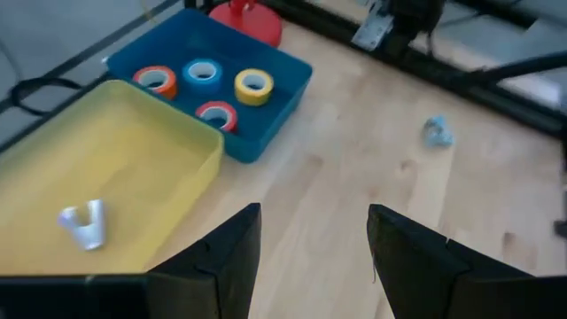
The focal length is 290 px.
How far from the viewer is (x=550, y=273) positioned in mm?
393

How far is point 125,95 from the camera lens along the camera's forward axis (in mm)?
399

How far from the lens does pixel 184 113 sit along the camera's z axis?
367 mm

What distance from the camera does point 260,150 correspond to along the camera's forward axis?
39.8 cm

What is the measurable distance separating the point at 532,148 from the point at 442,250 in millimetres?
610

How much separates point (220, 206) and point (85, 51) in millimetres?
1836

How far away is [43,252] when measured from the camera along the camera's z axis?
320 mm

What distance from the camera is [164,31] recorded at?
1.525ft

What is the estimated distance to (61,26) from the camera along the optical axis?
1.76 meters

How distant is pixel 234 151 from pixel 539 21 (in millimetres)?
803

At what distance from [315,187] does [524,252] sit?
31.1cm

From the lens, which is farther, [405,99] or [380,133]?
[405,99]

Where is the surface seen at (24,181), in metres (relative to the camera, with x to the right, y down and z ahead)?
(-0.308, 0.022, 0.334)

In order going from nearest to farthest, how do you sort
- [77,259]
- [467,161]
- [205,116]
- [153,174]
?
[77,259] → [153,174] → [205,116] → [467,161]

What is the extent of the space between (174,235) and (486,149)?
52.4 centimetres

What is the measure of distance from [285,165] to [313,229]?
4.10 inches

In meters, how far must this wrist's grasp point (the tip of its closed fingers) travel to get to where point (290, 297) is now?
0.26

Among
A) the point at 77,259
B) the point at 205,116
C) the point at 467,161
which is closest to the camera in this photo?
the point at 77,259

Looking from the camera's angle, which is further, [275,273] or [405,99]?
[405,99]

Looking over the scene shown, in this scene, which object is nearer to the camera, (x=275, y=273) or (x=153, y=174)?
(x=275, y=273)

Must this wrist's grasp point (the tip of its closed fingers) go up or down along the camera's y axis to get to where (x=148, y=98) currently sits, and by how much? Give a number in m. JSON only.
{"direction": "up", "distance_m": 0.104}

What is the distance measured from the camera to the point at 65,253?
0.32 metres

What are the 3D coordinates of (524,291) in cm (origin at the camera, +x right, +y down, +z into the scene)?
(3.6, 2.0, 4.3)

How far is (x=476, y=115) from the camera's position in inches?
21.34

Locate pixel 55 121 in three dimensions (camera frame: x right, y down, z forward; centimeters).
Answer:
(-27.6, -4.9, 34.0)

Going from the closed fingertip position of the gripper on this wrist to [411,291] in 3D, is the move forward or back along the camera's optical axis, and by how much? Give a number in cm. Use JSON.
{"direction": "back", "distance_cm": 3.5}

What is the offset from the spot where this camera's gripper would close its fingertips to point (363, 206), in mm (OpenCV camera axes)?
(101, 44, 298)
